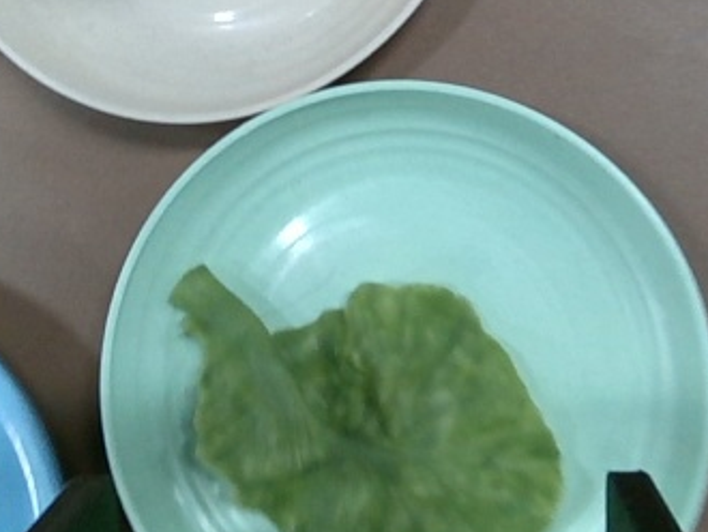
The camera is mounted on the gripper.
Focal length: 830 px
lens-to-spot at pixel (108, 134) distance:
12.0 in.
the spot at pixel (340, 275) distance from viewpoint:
11.2 in.
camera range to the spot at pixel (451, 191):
10.8 in.
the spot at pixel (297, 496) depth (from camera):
10.9 in.
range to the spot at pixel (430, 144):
10.6 in.
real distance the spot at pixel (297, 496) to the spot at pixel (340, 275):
2.8 in.
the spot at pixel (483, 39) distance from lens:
10.9 in.
